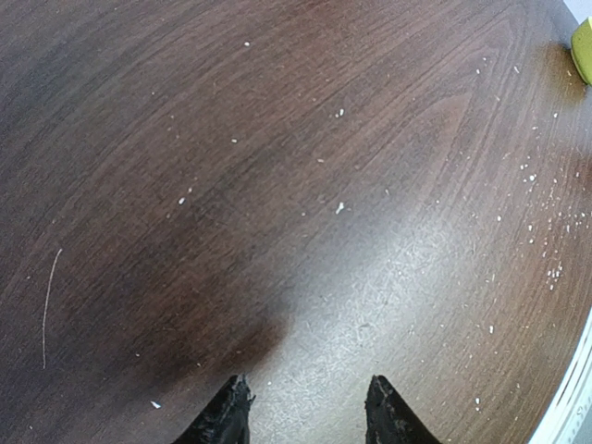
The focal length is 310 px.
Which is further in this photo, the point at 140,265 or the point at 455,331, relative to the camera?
the point at 455,331

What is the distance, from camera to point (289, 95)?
13.8 centimetres

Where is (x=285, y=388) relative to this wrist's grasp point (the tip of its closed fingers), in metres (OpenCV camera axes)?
(-0.009, 0.018, 0.035)

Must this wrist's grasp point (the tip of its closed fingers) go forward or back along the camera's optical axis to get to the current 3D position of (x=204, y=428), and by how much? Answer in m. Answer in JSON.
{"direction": "back", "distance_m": 0.030}

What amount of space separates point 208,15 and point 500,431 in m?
0.337

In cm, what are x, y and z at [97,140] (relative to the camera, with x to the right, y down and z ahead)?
(-8.8, -3.9, 11.0)

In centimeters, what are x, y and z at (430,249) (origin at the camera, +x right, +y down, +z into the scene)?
(6.8, 0.9, 15.7)

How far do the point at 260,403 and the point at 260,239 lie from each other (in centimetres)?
7.4

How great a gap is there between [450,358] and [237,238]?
13.8cm

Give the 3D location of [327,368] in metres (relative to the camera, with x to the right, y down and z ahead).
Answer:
(0.011, 0.064, 0.135)

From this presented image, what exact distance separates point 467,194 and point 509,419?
182 mm

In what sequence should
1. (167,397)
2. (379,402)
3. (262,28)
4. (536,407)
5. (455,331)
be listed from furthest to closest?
(536,407), (455,331), (262,28), (167,397), (379,402)

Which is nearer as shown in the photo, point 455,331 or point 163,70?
point 163,70

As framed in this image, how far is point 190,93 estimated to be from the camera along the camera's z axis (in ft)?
0.404

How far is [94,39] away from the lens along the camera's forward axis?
0.109m

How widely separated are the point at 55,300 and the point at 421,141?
19.6cm

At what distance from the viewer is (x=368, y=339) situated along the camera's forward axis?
0.142 m

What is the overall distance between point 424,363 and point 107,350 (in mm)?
156

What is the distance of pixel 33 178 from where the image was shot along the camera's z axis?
9.9cm

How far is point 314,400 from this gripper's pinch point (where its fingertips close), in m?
0.047

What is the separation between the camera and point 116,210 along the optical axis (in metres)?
0.111

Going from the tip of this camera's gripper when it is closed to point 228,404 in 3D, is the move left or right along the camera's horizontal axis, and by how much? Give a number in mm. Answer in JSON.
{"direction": "left", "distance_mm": 21}

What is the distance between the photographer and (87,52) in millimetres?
108

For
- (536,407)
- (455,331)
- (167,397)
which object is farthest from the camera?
(536,407)

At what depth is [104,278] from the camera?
0.108 meters

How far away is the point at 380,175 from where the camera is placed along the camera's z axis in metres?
0.149
